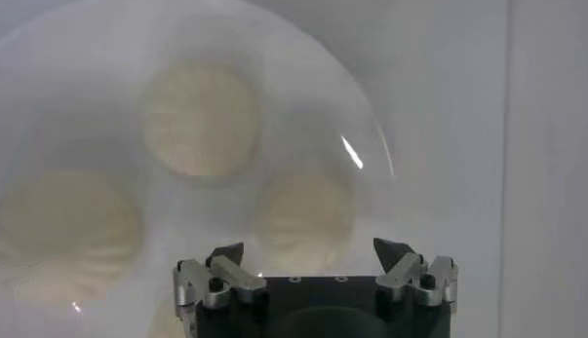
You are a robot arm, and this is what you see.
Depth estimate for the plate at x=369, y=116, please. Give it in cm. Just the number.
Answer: 26.1
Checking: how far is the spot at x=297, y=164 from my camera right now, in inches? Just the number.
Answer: 10.3
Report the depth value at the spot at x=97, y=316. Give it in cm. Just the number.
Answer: 21.5
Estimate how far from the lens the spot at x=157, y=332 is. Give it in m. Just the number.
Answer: 0.227
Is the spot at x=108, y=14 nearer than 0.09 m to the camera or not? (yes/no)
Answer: No
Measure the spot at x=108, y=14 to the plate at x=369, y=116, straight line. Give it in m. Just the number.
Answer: 0.193
